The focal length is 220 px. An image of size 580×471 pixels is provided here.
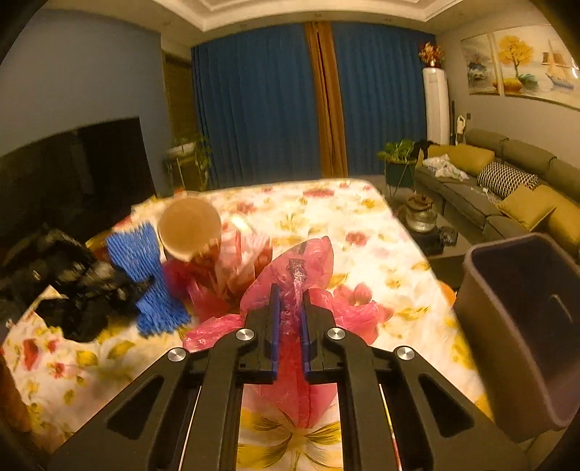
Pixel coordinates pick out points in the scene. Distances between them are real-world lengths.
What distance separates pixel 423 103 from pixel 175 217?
138.25 inches

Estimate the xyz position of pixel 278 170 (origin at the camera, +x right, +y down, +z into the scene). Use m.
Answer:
(-0.133, -0.941, 3.076)

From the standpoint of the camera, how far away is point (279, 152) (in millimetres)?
2954

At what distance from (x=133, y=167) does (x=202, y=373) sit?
1.844m

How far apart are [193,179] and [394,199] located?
6.011ft

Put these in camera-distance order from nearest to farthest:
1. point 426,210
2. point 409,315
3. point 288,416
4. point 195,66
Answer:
point 288,416 < point 409,315 < point 426,210 < point 195,66

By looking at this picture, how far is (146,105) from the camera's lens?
5.214ft

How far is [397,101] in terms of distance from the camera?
241.1 centimetres

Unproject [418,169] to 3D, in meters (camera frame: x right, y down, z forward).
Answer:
(1.370, -0.713, 2.000)

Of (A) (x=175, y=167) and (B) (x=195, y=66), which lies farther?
(B) (x=195, y=66)

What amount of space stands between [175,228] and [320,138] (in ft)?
9.788

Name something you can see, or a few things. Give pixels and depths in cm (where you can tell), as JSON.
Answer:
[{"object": "dark trash bin", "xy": [521, 325]}, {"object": "pink plastic bag", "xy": [307, 264], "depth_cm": 13.3}, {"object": "blue net", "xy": [161, 305]}]

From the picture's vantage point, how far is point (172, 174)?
197.8 centimetres

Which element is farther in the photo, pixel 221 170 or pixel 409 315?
pixel 221 170

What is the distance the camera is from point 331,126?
2.718 meters

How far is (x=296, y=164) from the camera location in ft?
9.908

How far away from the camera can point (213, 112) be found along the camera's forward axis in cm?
271.4

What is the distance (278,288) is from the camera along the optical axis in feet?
0.384
